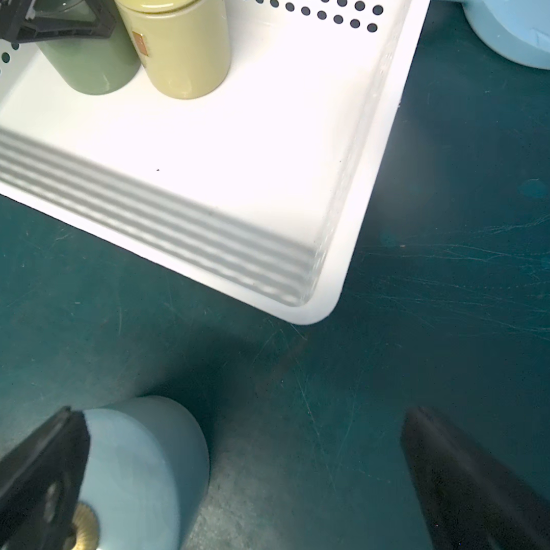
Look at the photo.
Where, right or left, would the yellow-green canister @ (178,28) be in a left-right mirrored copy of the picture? right
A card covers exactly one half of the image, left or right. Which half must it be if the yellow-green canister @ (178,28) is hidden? left
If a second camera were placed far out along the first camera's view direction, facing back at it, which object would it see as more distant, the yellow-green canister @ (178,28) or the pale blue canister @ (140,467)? the pale blue canister
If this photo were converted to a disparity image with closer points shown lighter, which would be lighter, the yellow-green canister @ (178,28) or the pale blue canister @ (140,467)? the pale blue canister
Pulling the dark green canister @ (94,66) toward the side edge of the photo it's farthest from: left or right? right
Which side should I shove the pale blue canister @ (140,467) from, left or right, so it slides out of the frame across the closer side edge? right
